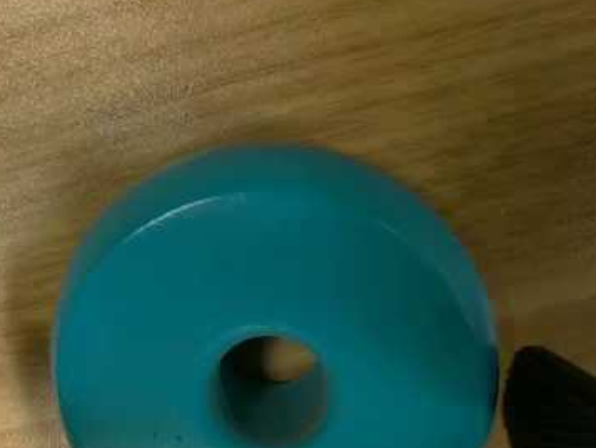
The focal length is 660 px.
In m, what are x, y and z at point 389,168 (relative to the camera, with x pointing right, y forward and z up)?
(0.014, 0.099, 0.008)

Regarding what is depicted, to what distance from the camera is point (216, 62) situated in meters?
0.094

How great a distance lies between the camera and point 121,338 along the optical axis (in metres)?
0.084

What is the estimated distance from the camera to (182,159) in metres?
0.098

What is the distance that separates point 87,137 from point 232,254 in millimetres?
33

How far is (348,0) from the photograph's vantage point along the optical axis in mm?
92

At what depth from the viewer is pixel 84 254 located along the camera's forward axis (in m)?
0.086

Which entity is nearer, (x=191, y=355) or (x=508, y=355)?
(x=191, y=355)

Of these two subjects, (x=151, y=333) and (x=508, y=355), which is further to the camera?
(x=508, y=355)

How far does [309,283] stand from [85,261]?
0.029 m

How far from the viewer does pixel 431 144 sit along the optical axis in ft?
0.323

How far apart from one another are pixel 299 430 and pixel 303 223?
30 millimetres

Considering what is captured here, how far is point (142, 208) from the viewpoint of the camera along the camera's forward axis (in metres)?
0.083

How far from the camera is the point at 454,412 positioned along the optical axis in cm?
8.8

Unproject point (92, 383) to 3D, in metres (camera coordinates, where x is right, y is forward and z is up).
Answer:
(-0.027, 0.086, -0.021)

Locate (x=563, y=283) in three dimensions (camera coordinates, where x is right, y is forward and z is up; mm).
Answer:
(40, 105, -9)

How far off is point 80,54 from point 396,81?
0.047 m

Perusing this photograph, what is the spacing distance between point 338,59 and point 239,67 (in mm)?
14

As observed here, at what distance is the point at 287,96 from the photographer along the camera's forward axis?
0.096 m

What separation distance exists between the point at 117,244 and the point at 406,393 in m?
0.041
